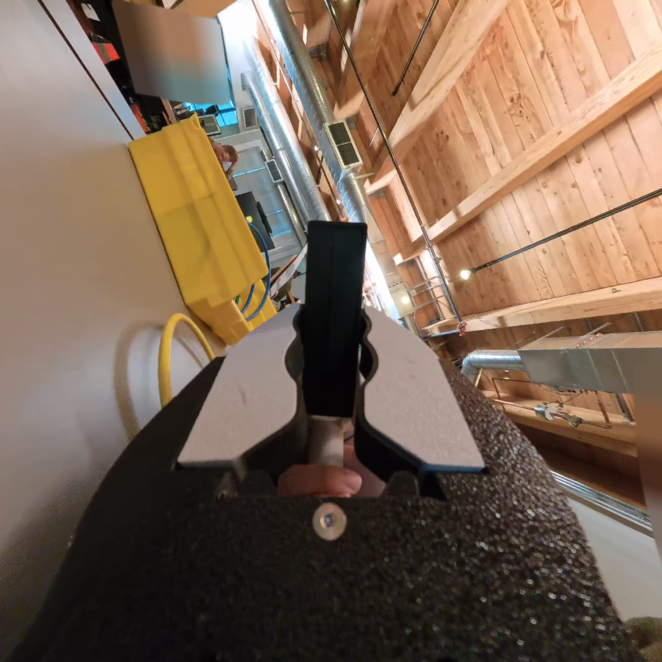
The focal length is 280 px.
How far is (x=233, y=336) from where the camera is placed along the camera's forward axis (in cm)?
42.6

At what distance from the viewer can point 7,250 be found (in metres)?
0.102

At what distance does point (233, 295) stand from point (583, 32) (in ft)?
10.058

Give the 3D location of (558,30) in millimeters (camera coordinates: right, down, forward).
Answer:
(1608, -2121, 1961)

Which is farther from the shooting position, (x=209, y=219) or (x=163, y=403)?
(x=209, y=219)

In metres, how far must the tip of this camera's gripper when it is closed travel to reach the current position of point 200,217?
0.294

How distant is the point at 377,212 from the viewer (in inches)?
186.89

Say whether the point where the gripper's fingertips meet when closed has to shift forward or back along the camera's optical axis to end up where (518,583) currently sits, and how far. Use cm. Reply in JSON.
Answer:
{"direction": "back", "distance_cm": 10.1}

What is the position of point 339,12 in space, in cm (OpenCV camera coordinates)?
(11.8, -426.9, 372.4)

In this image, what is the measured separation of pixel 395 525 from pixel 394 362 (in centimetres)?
4.9

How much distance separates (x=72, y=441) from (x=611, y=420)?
3740mm

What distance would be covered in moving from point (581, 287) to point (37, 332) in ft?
11.093

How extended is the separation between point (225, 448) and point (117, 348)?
120 millimetres

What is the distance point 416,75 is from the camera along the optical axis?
321.0 cm

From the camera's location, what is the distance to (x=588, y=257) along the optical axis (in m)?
2.356

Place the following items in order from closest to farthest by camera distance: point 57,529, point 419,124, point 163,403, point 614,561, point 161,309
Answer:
1. point 57,529
2. point 163,403
3. point 161,309
4. point 614,561
5. point 419,124

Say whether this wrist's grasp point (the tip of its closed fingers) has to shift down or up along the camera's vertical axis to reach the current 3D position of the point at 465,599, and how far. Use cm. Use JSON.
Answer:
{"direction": "down", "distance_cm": 5.0}

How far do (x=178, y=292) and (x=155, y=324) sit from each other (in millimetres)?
125

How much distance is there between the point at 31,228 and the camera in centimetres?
11.9

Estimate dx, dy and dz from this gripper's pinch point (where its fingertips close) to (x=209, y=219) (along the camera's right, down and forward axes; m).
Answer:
(-0.151, -0.129, 0.204)

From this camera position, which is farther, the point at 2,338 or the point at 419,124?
the point at 419,124

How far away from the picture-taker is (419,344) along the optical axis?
3.89 inches

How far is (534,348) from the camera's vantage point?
226.1cm

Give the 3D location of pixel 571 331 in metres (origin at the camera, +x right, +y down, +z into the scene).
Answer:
(2.352, 0.002, 2.712)

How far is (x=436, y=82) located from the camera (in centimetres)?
268.1

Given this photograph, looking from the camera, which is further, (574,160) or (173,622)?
(574,160)

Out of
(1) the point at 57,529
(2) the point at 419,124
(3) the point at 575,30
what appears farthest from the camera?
(2) the point at 419,124
